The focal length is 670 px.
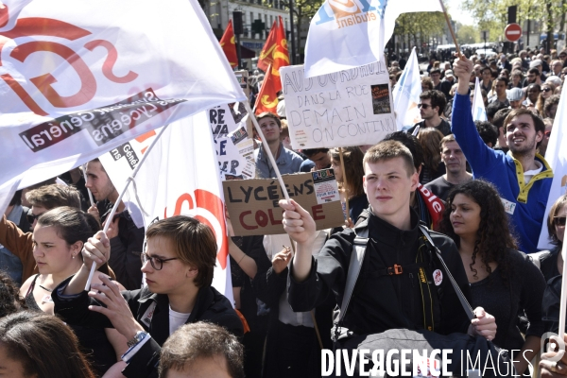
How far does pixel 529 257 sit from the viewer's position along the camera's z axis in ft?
12.9

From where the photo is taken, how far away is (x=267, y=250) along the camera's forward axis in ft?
14.3

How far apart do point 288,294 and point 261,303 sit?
165cm

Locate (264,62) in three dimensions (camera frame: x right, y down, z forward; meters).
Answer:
(-0.33, -2.17, 11.58)

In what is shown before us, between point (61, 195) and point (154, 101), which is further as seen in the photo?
point (61, 195)

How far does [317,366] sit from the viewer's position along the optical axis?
393 cm

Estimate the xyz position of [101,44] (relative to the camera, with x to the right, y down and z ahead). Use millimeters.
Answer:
(-747, -592, 2771)

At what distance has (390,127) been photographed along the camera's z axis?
561 centimetres

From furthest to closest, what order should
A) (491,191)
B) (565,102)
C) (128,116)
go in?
(565,102) > (491,191) > (128,116)

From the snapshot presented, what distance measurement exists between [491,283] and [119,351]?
2.02m

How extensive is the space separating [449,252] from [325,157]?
384 centimetres

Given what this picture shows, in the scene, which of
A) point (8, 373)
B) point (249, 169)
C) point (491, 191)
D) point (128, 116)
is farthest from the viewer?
point (249, 169)

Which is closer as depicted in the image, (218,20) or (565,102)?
(565,102)

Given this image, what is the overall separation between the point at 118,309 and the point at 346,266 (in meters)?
0.97

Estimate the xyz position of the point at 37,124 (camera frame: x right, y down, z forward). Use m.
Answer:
(-0.91, -0.24, 2.50)

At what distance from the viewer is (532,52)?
32625 mm

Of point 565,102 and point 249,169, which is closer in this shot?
point 565,102

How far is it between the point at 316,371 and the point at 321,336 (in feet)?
0.66

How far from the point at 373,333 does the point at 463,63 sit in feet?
7.76

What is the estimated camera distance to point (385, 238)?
295 cm

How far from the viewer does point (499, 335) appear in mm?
3676

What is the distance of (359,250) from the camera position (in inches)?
114

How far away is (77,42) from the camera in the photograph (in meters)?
2.76
